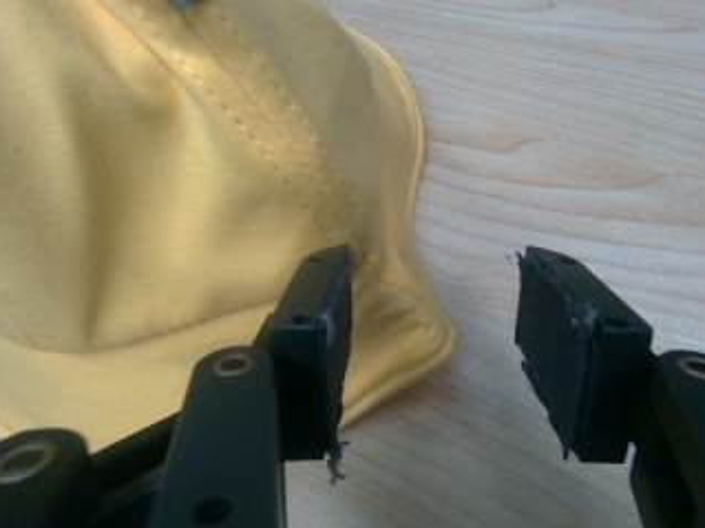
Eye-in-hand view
The spot at pixel (642, 67) is how far from the camera?
(A) 795 millimetres (B) 1543 millimetres (C) 410 millimetres (D) 211 millimetres
-> D
Please compute the straight-line distance between the spot at pixel (359, 438) and the spot at pixel (374, 509). A rough figure will do.
-> 20 millimetres.
Work out how much farther the spot at pixel (359, 438) lies from the camera than the spot at pixel (135, 38) does.
(A) 30 millimetres (B) 17 millimetres (C) 53 millimetres (D) 95 millimetres
-> C
distance from the spot at pixel (642, 67) to the spot at pixel (135, 38)?
(A) 370 millimetres (B) 217 millimetres (C) 127 millimetres
-> B
From this vantage point, how far off is the spot at pixel (451, 370)?
(A) 72 millimetres (B) 151 millimetres
-> B
how far is the spot at pixel (89, 142) from the spot at pixel (122, 493) in real life
(A) 65 millimetres (B) 40 millimetres
-> A
Which is the far one, the spot at pixel (122, 493) or the spot at pixel (374, 509)?
(A) the spot at pixel (122, 493) (B) the spot at pixel (374, 509)
-> B
Estimate how far from the lens the spot at pixel (89, 142) is.
(A) 95 millimetres (B) 162 millimetres
-> A
